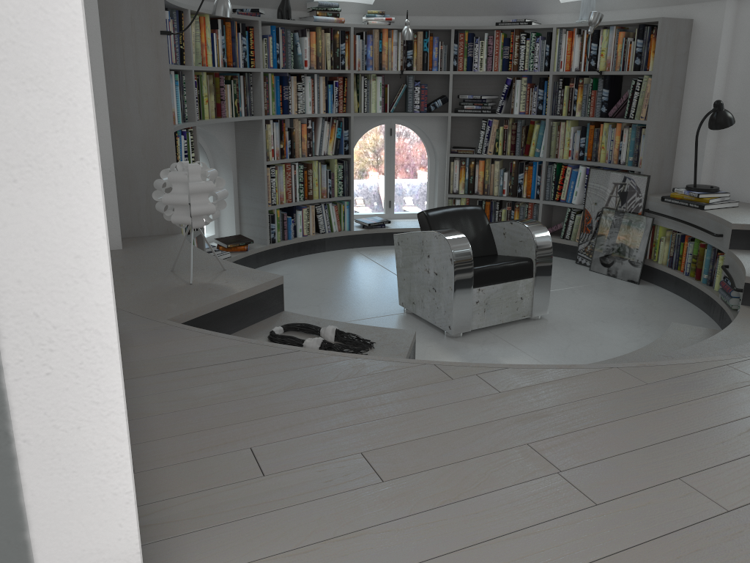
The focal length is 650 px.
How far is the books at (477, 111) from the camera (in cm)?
624.2
